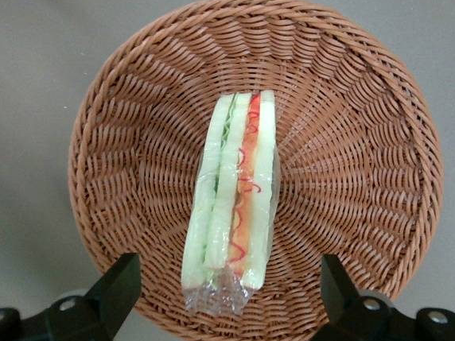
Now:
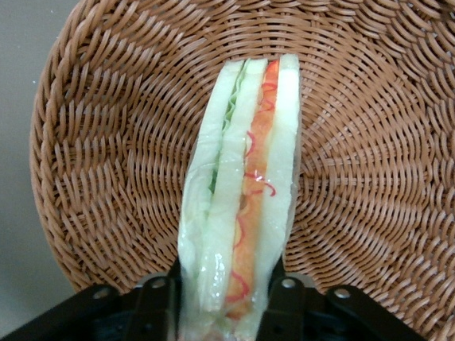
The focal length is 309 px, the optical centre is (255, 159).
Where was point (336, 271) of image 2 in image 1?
[302, 255]
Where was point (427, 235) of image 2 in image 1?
[370, 226]
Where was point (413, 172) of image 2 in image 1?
[358, 178]
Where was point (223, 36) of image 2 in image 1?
[215, 76]
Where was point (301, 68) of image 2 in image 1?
[274, 101]
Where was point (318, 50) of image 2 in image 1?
[285, 87]
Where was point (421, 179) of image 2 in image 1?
[364, 183]
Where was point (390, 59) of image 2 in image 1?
[339, 94]
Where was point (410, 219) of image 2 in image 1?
[358, 214]
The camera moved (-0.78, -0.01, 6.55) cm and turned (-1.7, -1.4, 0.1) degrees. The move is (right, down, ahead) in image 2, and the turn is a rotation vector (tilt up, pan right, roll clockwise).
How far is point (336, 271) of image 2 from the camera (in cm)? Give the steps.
Same point in image 1: (302, 255)
Lens distortion: small
Corrected for the turn = (302, 255) rotated by (1.7, 1.4, -0.1) degrees = (309, 245)
Parallax in x = 309 − 336 = -27 px
Pixels from centre = 309 − 255 = 54 px
Depth = (focal length × move right − pixels from centre × move ahead) ÷ parallax = (309 × (-0.78) − 54 × 6.55) ÷ (-27) = (-241.02 − 353.7) ÷ (-27) = -594.72 ÷ (-27) = 22.0 cm
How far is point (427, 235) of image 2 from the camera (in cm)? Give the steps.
Same point in image 1: (370, 226)
Lens distortion: small
Corrected for the turn = (370, 226) rotated by (1.7, 1.4, -0.1) degrees = (378, 217)
Parallax in x = 378 − 427 = -49 px
Pixels from centre = 378 − 255 = 123 px
Depth = (focal length × move right − pixels from centre × move ahead) ÷ parallax = (309 × (-0.78) − 123 × 6.55) ÷ (-49) = (-241.02 − 805.65) ÷ (-49) = -1046.67 ÷ (-49) = 21.4 cm
